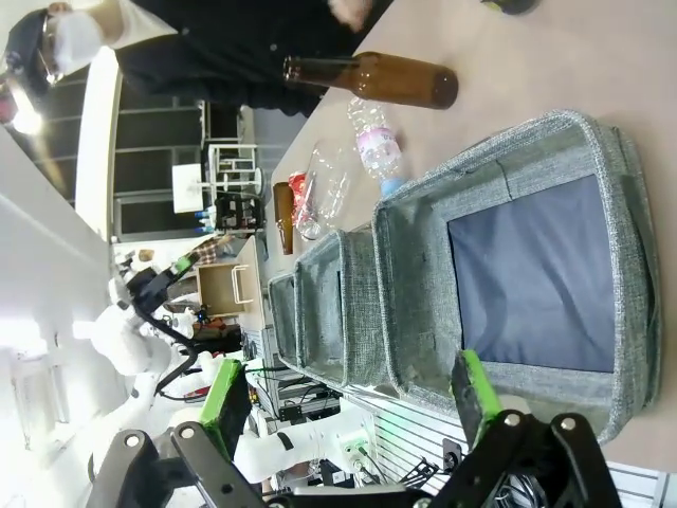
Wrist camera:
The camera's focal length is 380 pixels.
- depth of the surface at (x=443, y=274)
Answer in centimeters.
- 44.1 centimeters
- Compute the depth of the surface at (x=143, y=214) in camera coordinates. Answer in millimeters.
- 5586 millimeters
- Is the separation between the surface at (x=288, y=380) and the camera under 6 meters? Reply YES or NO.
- YES
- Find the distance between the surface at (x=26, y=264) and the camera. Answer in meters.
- 2.419 meters
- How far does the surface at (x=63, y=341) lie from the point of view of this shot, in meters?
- 2.991 meters
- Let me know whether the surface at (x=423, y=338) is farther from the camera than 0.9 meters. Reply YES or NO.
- NO
